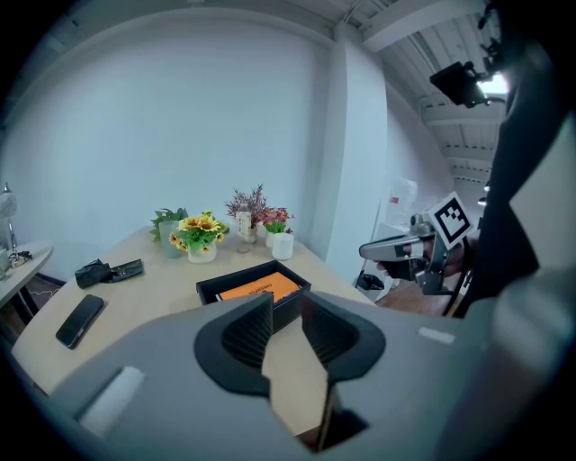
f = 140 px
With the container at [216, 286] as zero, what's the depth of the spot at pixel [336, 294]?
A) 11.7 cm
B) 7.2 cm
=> A)
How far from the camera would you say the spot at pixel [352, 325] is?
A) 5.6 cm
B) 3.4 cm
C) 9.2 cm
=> A)
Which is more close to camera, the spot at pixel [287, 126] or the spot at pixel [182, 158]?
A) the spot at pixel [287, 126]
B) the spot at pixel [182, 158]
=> B)
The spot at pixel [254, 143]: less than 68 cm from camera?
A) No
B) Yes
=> A)
